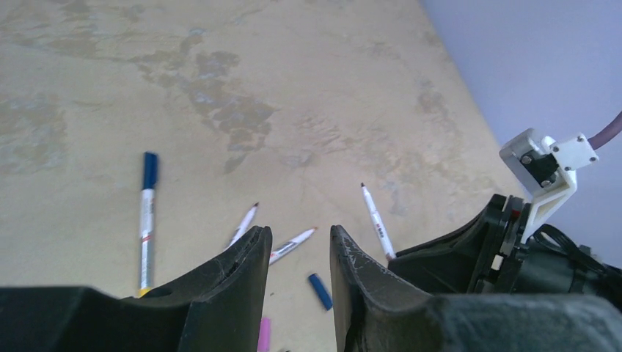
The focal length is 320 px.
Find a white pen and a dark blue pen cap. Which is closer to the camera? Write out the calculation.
White pen: pixel (292, 243), depth ≈ 36.5 cm
Dark blue pen cap: pixel (149, 172), depth ≈ 31.2 cm
Compare the depths: 31.2 < 36.5
Closer to the camera: dark blue pen cap
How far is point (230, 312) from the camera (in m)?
0.077
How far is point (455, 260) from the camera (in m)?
0.266
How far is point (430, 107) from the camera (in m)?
0.596
